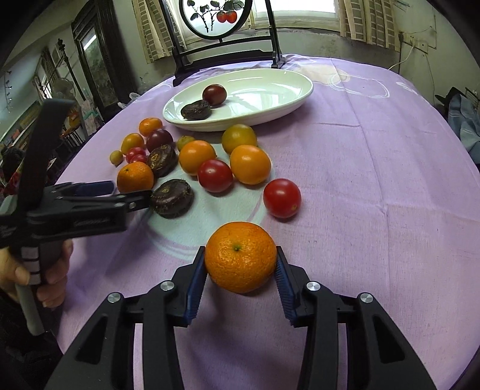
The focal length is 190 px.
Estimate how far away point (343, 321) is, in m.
0.060
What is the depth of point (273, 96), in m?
0.275
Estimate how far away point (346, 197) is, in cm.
14.2
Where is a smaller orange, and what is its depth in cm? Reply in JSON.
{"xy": [240, 260], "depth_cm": 9.2}
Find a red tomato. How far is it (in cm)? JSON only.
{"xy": [282, 198], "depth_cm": 12.9}
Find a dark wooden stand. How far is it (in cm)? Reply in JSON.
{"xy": [225, 57], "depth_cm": 45.5}
